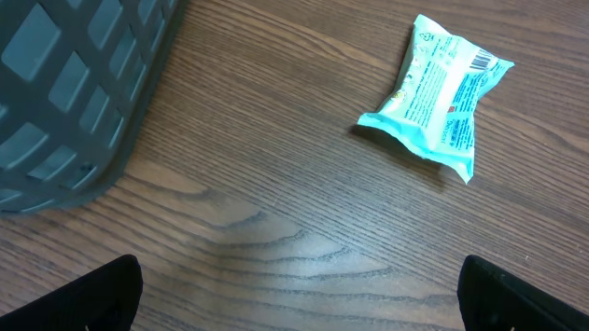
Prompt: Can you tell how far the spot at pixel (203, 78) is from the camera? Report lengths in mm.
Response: It's about 237 mm away.

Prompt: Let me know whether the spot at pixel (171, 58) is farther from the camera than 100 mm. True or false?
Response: true

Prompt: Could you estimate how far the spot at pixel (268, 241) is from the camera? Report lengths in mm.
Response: That's 200 mm.

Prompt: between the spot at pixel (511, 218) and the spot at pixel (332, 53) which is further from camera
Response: I'd go with the spot at pixel (332, 53).

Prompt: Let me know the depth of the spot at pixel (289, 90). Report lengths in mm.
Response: That's 241 mm.

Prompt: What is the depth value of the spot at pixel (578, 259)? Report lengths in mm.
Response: Its depth is about 214 mm.

